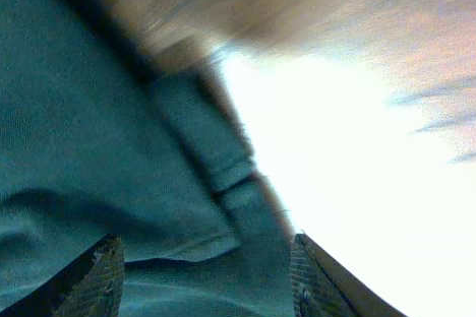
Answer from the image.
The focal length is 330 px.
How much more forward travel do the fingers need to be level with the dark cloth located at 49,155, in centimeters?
about 4.6 centimeters
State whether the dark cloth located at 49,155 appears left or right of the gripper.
left
